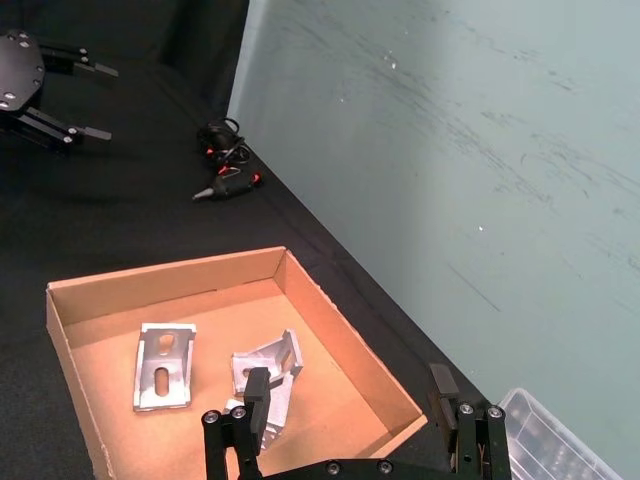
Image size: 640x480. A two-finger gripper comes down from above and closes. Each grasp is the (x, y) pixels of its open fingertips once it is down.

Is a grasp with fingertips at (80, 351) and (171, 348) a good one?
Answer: No

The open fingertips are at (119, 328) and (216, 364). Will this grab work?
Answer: Yes

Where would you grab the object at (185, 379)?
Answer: [[117, 367], [205, 366]]

